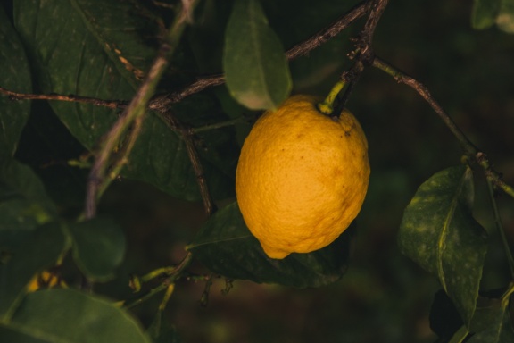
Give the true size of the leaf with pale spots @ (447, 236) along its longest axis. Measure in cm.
I'd say 7.6cm.

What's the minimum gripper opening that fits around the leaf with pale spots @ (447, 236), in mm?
My estimate is 43mm.

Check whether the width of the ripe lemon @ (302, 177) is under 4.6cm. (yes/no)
No

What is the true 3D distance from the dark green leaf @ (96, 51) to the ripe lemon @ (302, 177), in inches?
I'd say 5.3in.

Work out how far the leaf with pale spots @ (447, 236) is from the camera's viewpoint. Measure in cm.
The depth is 62.9cm.

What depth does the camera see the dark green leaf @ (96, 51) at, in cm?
About 65.8cm.

